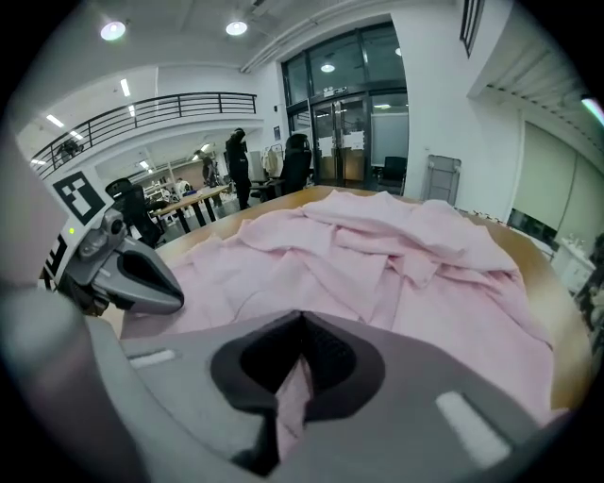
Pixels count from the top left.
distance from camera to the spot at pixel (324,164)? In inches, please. 154.1 inches
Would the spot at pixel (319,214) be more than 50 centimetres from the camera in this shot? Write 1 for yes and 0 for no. 0
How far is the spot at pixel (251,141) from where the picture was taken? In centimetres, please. 487.6 centimetres
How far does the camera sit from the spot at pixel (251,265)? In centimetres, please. 21.0 centimetres
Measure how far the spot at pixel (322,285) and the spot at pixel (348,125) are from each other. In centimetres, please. 423.5 centimetres
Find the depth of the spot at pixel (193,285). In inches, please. 6.9 inches
